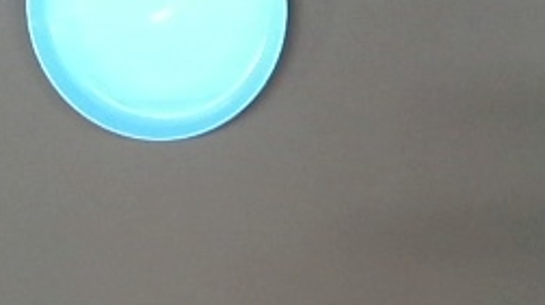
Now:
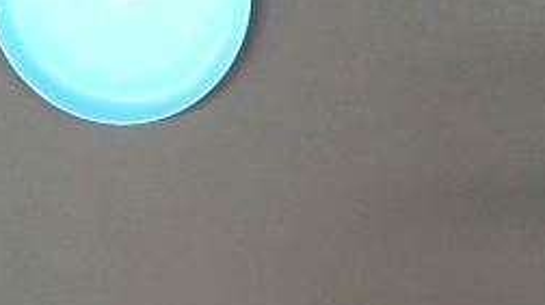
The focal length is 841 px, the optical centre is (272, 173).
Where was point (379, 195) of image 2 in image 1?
[401, 219]
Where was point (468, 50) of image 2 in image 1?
[493, 81]
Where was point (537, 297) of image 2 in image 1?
out of view
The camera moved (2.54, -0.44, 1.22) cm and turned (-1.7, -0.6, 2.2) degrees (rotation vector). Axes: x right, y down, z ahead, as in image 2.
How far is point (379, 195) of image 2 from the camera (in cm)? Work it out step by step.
Match in image 1: (401, 219)
Lens distortion: small
Without the rotation = (401, 219) rotated by (1.7, 0.6, -2.2) degrees = (411, 189)
Disparity in x = 411 − 379 = 32 px
Pixels from centre = 411 − 272 = 139 px
Depth = (focal length × move right − pixels from centre × move ahead) ÷ disparity = (841 × 2.54 − 139 × 1.22) ÷ 32 = (2136.14 − 169.58) ÷ 32 = 1966.56 ÷ 32 = 61.5 cm
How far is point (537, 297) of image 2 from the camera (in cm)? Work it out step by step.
Match in image 1: out of view, so can't triangulate
Depth ≈ 62.8 cm
